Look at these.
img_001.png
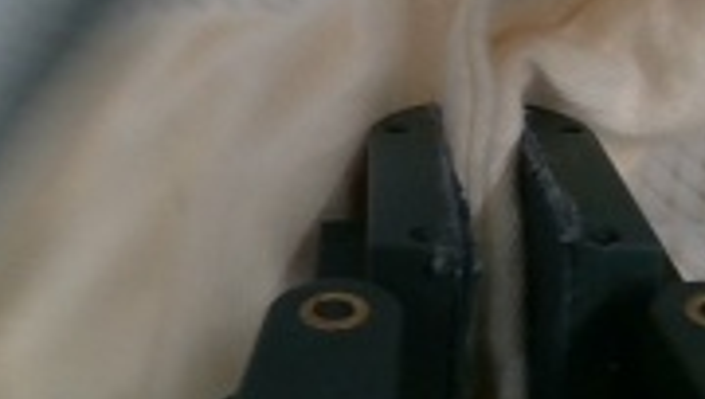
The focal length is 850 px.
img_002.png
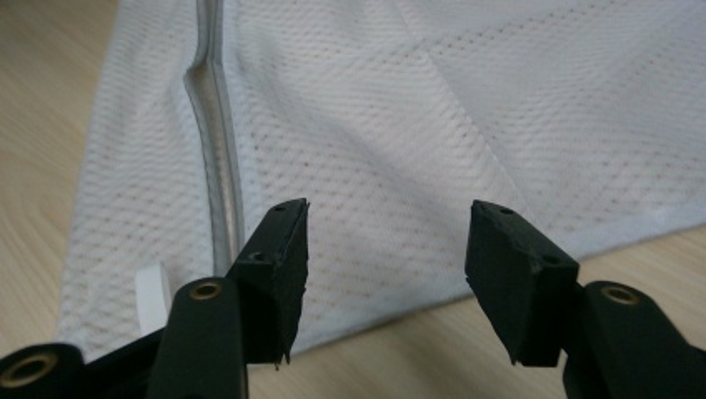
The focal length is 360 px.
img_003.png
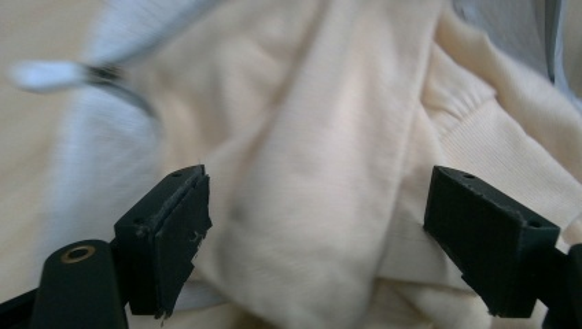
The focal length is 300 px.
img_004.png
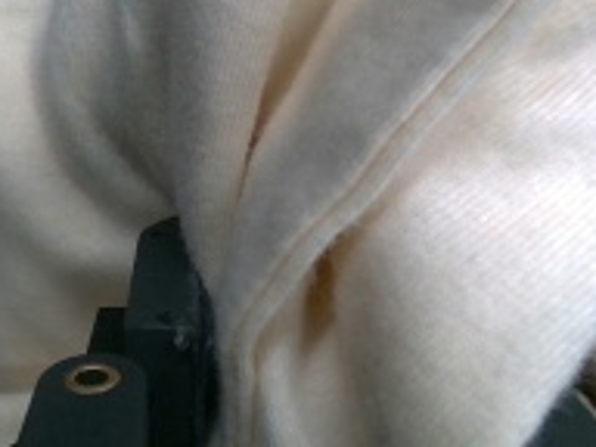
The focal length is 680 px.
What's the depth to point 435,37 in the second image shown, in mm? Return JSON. {"value_mm": 214}
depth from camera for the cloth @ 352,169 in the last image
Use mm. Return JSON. {"value_mm": 68}
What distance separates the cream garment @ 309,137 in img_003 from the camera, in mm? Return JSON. {"value_mm": 95}
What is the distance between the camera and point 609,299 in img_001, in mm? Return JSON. {"value_mm": 79}
